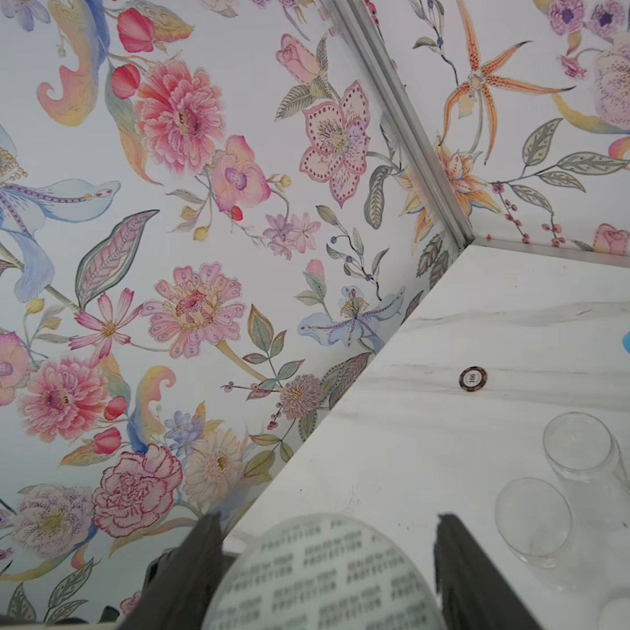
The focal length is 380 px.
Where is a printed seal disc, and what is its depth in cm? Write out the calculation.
Position in the image: (321, 596)
Edges: (213, 598), (434, 598)
Size in pixels = 434 - 213 = 221 px
True size ~ 4.6 cm
Depth = focal length * true size / size in pixels = 380 * 4.6 / 221 = 7.9 cm
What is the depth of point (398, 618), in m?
0.08
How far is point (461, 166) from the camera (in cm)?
67.4
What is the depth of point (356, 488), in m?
0.57
